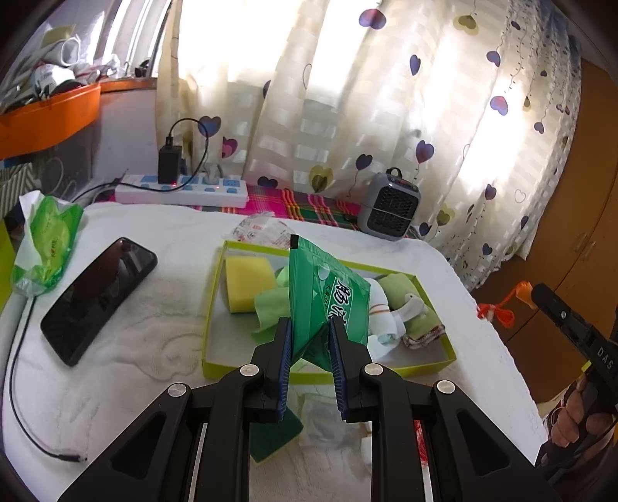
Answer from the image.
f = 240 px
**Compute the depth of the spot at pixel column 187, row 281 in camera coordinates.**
0.241 m.

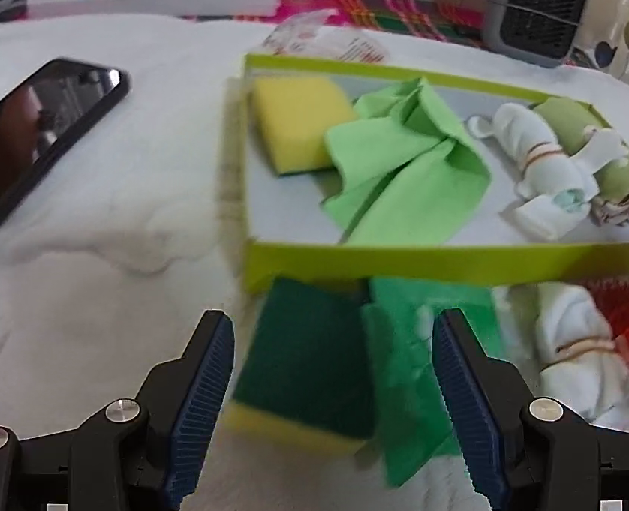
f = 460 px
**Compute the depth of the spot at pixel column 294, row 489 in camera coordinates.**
0.149 m.

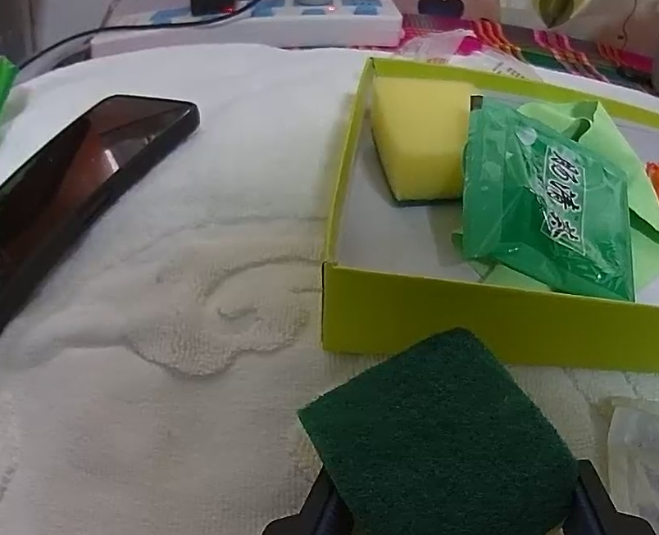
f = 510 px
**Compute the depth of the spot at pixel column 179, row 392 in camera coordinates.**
0.143 m.

